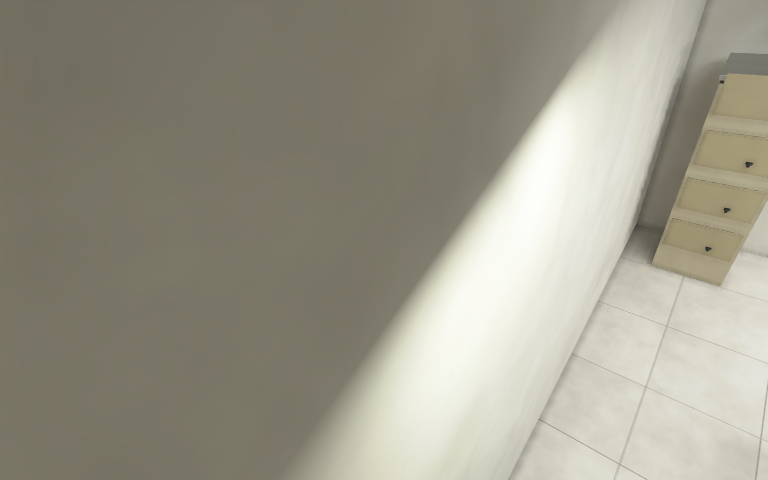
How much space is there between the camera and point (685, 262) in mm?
3044

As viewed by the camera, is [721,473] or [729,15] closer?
[721,473]

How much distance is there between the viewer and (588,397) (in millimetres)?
2510

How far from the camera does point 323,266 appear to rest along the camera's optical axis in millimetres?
452

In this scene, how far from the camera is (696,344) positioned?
2672 millimetres

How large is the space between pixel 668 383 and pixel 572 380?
0.56 m

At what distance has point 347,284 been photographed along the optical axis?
1.635 ft

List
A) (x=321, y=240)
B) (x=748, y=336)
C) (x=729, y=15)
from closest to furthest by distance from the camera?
(x=321, y=240)
(x=729, y=15)
(x=748, y=336)

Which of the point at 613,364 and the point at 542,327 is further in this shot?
the point at 613,364

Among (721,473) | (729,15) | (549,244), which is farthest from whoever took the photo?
(729,15)

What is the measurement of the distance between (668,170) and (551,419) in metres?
2.19

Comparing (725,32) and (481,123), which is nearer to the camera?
(481,123)

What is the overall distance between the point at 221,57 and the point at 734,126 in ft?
10.09

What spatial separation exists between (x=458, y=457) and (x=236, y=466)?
3.094ft

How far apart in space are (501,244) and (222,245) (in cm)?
69.1

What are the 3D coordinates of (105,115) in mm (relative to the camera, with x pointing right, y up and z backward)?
(-170, 76, -248)

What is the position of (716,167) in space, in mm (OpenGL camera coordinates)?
(2097, 457, -2556)

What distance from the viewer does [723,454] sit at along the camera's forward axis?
7.127 feet

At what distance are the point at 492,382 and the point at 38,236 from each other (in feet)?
4.01

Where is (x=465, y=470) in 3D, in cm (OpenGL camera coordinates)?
(26.8, -75.9, -133.4)

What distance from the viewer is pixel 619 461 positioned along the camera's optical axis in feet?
7.28

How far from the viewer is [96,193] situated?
25.7 centimetres

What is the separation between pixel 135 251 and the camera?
0.29 metres
